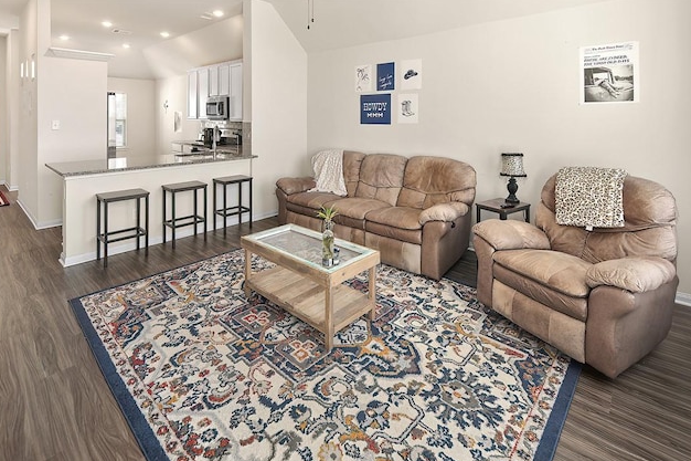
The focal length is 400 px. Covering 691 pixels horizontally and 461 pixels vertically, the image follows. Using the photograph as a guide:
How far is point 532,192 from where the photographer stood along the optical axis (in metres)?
4.10

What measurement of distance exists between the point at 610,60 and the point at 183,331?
405 centimetres

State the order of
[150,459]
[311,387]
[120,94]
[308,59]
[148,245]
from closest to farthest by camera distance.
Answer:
[150,459]
[311,387]
[148,245]
[308,59]
[120,94]

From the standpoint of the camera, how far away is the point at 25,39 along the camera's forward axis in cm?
556

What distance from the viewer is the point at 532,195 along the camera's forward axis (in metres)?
4.11

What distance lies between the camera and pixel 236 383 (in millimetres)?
2235

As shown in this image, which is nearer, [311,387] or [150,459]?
[150,459]

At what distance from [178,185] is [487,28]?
149 inches

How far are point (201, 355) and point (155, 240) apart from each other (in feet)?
8.68

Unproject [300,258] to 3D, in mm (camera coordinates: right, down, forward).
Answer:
(-312, 193, 2822)

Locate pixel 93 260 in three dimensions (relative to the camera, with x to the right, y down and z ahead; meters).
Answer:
(-2.57, 0.30, 4.12)

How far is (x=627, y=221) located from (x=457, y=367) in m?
1.68

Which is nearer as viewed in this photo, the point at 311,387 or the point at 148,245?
the point at 311,387

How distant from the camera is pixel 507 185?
161 inches

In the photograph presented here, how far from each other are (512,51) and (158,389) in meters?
4.19

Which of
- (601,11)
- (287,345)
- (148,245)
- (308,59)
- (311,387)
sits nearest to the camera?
(311,387)

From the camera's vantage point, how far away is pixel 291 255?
2.84m

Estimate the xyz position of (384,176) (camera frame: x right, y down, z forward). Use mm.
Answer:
(473, -654, 4892)

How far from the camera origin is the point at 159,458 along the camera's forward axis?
1.73 metres

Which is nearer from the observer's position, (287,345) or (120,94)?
(287,345)

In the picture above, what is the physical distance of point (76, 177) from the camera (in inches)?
155

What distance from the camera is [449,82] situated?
14.9 ft

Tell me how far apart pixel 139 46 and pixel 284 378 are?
846cm
